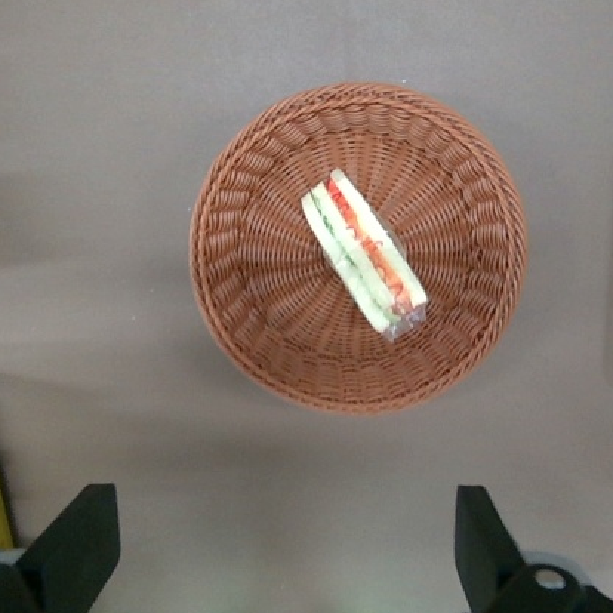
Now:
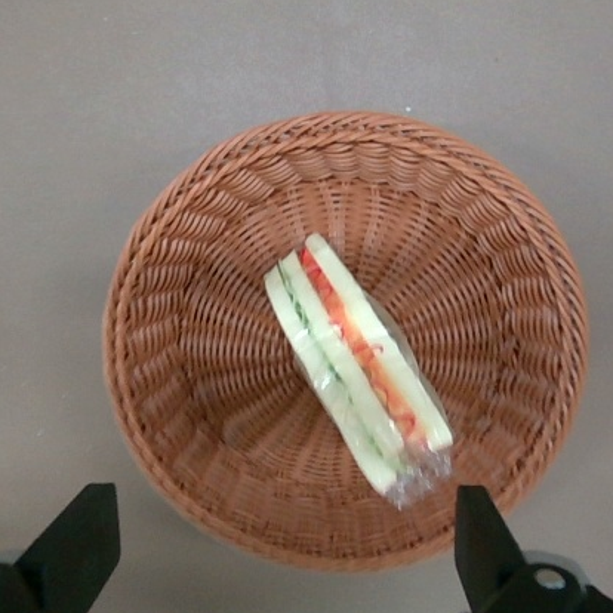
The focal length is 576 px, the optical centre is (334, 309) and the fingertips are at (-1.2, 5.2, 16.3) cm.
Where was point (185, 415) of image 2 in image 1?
[242, 302]
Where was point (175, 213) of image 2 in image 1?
[242, 153]
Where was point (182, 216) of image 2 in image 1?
[246, 155]
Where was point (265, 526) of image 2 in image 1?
[298, 380]
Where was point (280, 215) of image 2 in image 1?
[312, 157]
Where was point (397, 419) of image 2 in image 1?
[390, 287]
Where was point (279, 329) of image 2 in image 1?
[310, 237]
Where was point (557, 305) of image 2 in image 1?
[505, 220]
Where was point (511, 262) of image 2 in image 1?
[475, 191]
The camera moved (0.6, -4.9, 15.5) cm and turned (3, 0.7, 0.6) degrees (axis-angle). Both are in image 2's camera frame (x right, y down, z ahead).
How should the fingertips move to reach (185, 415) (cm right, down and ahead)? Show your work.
Same point in image 1: (242, 302)
Lens distortion: small
Corrected for the turn = (242, 302) rotated by (-3, -0.7, -0.6) degrees = (235, 333)
Disparity in y = 333 - 415 = -82 px
Pixels from centre = 333 - 309 = 24 px
Depth = (focal length · move down - pixels from centre · move ahead) / disparity = (576 · (-4.9) - 24 · 15.5) / (-82) = (-2822.4 - 372) / (-82) = -3194.4 / (-82) = 39.0 cm
Right of the camera = (x - centre x) · depth / focal length = (185 - 334) · 39.0 / 576 = -10.1 cm
Down from the camera = (y - centre y) · depth / focal length = (415 - 309) · 39.0 / 576 = 7.2 cm
From the fingertips = (right, down, depth) - fingertips = (-10.1, 7.2, 39.0) - (-1.2, 5.2, 16.3) = (-8.9, 2.0, 22.7) cm
If I closed now, would that point be between the fingertips? no
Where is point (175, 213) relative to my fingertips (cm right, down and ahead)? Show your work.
Same point in image 1: (242, 153)
Lens distortion: small
Corrected for the turn = (242, 153) rotated by (-3, -0.7, -0.6) degrees = (235, 186)
Disparity in x = 235 - 175 = 60 px
Pixels from centre = 235 - 334 = -99 px
Depth = (focal length · move right - pixels from centre · move ahead) / disparity = (576 · 0.6 - (-99) · 15.5) / 60 = (345.6 - (-1534.5)) / 60 = 1880.1 / 60 = 31.3 cm
Right of the camera = (x - centre x) · depth / focal length = (175 - 334) · 31.3 / 576 = -8.6 cm
Down from the camera = (y - centre y) · depth / focal length = (213 - 309) · 31.3 / 576 = -5.2 cm
From the fingertips = (right, down, depth) - fingertips = (-8.6, -5.2, 31.3) - (-1.2, 5.2, 16.3) = (-7.4, -10.4, 15.0) cm
If I closed now, would that point be between the fingertips? no
